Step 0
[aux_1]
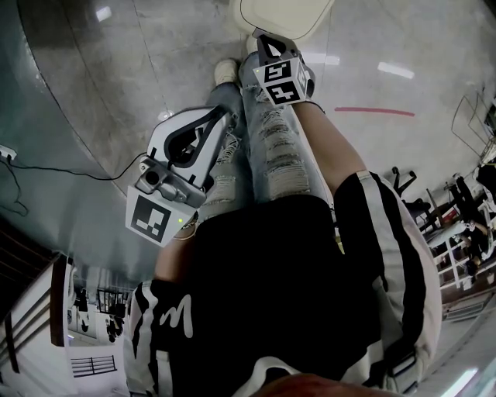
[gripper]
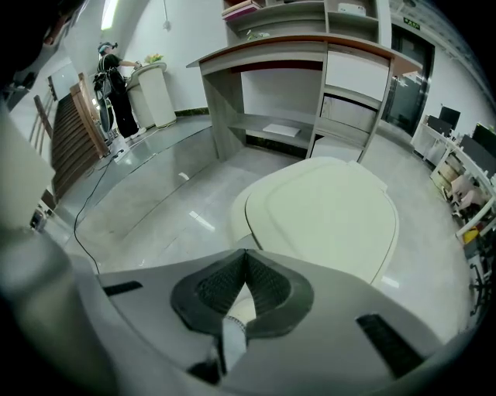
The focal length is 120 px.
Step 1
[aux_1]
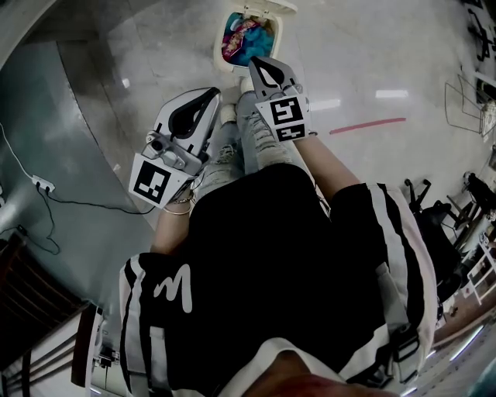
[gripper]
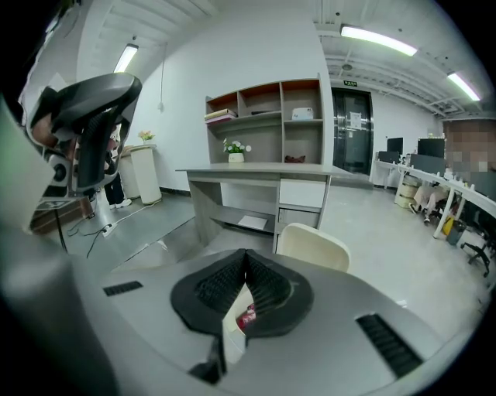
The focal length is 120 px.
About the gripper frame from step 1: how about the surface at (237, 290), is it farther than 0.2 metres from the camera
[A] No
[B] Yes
[A] No
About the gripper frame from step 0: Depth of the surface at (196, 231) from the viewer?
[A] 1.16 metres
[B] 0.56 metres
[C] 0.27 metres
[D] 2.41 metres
[B] 0.56 metres
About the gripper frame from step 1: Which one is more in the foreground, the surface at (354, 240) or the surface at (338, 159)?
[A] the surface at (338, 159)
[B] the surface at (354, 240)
[B] the surface at (354, 240)
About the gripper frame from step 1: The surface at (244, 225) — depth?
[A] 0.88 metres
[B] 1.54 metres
[A] 0.88 metres
